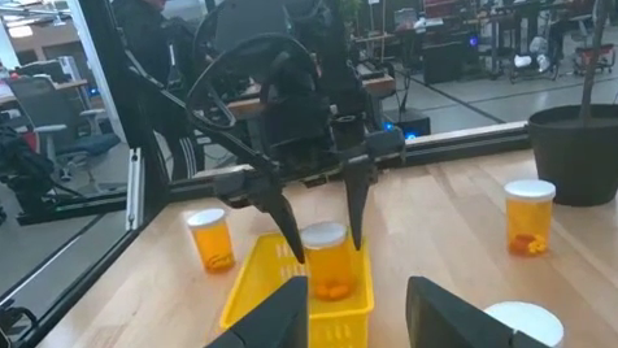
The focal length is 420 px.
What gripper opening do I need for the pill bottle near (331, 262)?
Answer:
2 inches
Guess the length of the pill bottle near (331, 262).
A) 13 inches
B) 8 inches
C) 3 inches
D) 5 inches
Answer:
C) 3 inches
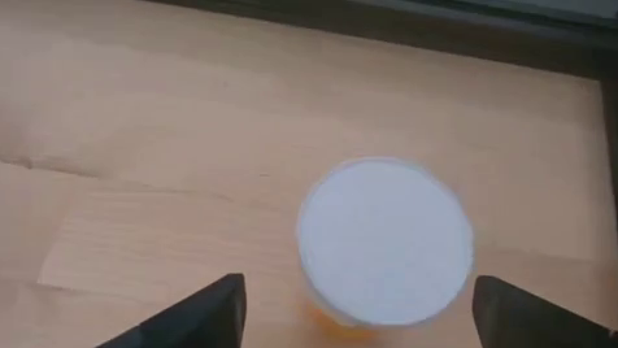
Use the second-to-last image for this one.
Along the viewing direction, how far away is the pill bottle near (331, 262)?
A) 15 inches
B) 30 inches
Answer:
A) 15 inches
